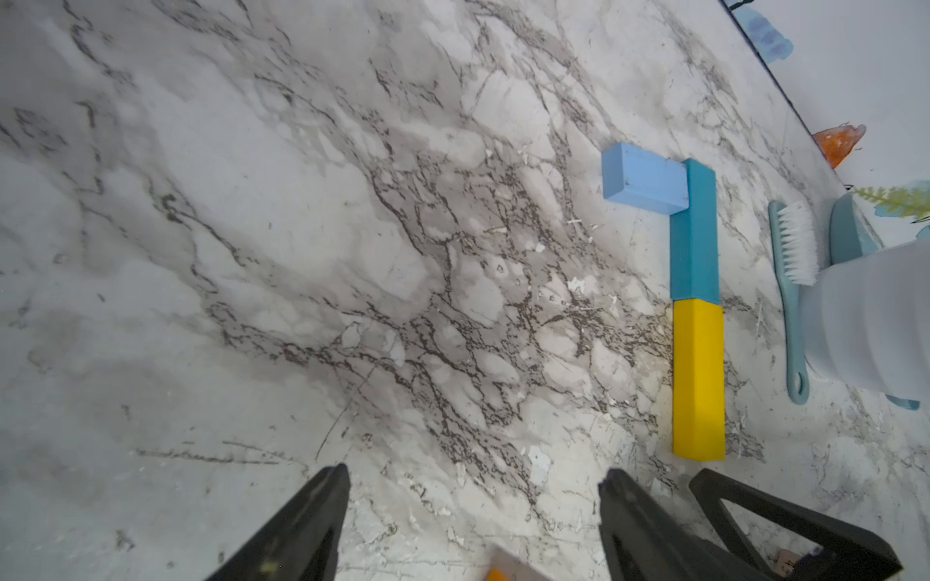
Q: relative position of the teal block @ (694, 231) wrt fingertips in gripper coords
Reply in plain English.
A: Looks like 146 mm to the right, 28 mm up and 144 mm forward.
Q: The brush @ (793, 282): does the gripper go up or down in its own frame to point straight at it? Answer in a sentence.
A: To aim directly at the brush @ (793, 282), the end effector must shift, in its own frame, down.
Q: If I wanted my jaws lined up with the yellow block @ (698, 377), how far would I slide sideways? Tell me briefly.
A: Best guess: 138 mm to the right.
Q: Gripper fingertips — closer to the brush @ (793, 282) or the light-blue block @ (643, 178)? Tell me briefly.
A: the light-blue block
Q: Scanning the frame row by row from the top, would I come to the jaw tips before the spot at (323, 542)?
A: Yes.
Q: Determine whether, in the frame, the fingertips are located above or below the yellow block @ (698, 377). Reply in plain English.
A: In the frame, the fingertips are below the yellow block @ (698, 377).
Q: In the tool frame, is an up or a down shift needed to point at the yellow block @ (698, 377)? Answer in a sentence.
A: In gripper coordinates, pointing straight at the yellow block @ (698, 377) requires the gripper to move down.
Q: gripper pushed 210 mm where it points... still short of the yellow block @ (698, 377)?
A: No
